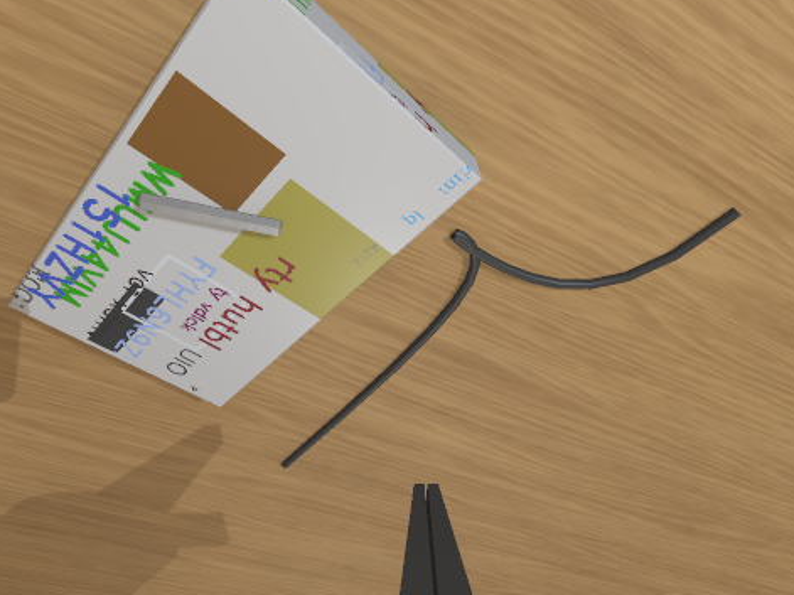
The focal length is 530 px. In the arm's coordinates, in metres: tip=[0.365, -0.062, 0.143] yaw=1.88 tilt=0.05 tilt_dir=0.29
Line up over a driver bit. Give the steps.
Driver bit: at (209, 214)
Where the gripper would land: (408, 254)
Error right in the image ≈ -0.063 m
Error up in the image ≈ 0.034 m
Image right, in the arm's axes = (cos(yaw), sin(yaw)) = (cos(1.88), sin(1.88)) = (-0.304, 0.953)
Image up, in the arm's axes = (-sin(yaw), cos(yaw)) = (-0.953, -0.304)
Move = error right · image right + error up · image up = -0.063 · (-0.304, 0.953) + 0.034 · (-0.953, -0.304) = (-0.013, -0.070) m
Target = tip + move = (0.365, -0.062) + (-0.013, -0.070) = (0.352, -0.132) m
Distance to move = √((-0.013)² + (-0.070)²) = 0.071 m
Lined up before the move (within 0.02 m)? 0.071 ≥ 0.02, so no
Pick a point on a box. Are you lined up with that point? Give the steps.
Box: at (257, 149)
Where the gripper would land: (408, 254)
Error right in the image ≈ -0.046 m
Error up in the image ≈ 0.053 m
Image right, in the arm's axes = (cos(yaw), sin(yaw)) = (cos(1.88), sin(1.88)) = (-0.304, 0.953)
Image up, in the arm's axes = (-sin(yaw), cos(yaw)) = (-0.953, -0.304)
Move = error right · image right + error up · image up = -0.046 · (-0.304, 0.953) + 0.053 · (-0.953, -0.304) = (-0.037, -0.060) m
Target = tip + move = (0.365, -0.062) + (-0.037, -0.060) = (0.328, -0.122) m
Distance to move = √((-0.037)² + (-0.060)²) = 0.070 m
Lined up (within 0.02 m)? 0.070 ≥ 0.02, so no
